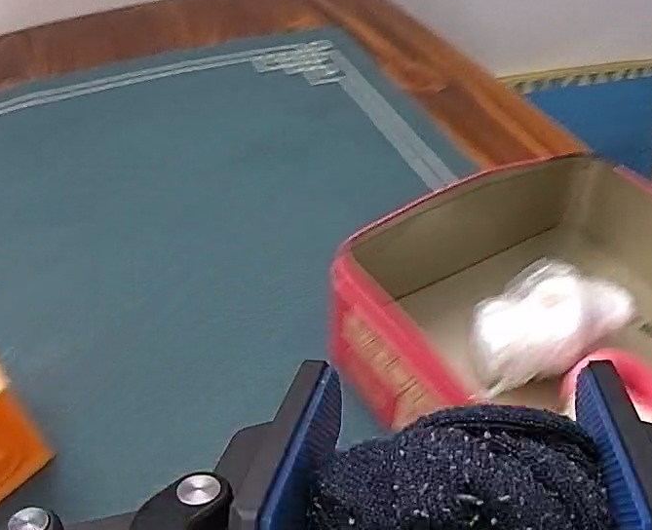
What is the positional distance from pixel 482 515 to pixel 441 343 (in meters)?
0.207

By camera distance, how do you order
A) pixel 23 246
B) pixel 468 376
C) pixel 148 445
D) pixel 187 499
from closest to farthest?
pixel 187 499
pixel 148 445
pixel 468 376
pixel 23 246

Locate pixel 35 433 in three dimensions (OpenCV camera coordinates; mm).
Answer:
(-126, 71, 227)

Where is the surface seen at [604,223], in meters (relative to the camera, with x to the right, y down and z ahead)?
(0.161, -0.023, 0.321)

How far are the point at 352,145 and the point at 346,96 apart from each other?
0.073 meters

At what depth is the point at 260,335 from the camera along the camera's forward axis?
29.3 cm

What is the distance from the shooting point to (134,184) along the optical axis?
0.383 m

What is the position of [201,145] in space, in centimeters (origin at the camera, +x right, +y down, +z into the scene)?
(-9.1, -8.2, 41.7)

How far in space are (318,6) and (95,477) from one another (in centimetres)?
55.7

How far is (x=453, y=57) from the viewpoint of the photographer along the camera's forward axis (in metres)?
0.536

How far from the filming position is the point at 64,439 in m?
0.248

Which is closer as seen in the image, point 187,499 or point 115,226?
point 187,499

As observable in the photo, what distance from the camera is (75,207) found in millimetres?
368

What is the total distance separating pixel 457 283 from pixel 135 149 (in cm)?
25.0

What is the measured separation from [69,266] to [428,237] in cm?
20.5

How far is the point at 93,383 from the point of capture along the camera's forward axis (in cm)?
27.2

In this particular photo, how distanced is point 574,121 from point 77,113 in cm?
88.9

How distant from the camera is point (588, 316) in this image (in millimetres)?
244

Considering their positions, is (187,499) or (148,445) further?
(148,445)

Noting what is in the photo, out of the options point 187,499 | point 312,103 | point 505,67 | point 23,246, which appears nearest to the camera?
point 187,499

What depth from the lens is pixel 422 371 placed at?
21.0 cm

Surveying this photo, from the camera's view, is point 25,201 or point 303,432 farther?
point 25,201

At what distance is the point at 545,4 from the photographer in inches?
34.26
